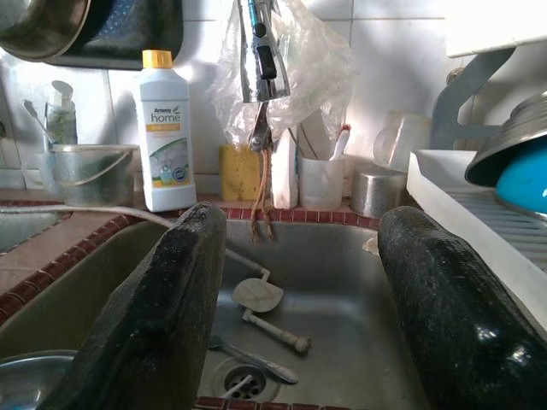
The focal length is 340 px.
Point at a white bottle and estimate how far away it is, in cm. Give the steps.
Location: (167, 137)
Edge pixels: (159, 51), (170, 210)
Size in pixels = √((170 − 159)² + (210 − 51)²) = 159 px
Physical size ≈ 23.0 cm
Distance from the camera = focal length × physical size / size in pixels = 340 × 23.0 / 159 = 49.2 cm
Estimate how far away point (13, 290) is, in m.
0.326
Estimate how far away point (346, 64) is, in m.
0.416
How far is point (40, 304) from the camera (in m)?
0.337
